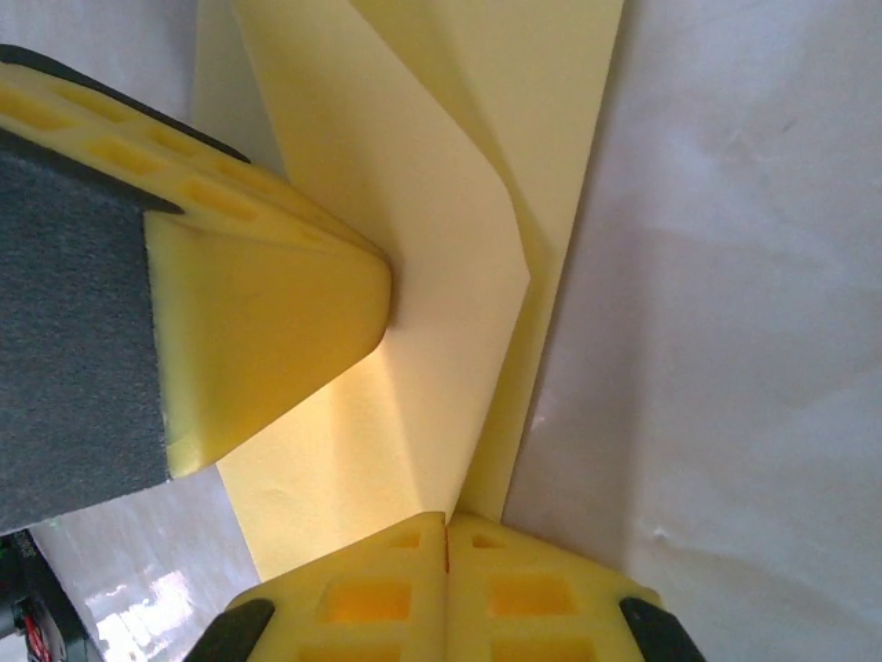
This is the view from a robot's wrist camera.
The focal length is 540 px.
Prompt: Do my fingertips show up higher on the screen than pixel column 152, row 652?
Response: Yes.

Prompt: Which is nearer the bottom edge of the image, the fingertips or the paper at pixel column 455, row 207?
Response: The fingertips.

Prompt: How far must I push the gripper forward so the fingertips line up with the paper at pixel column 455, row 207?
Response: 12 millimeters.

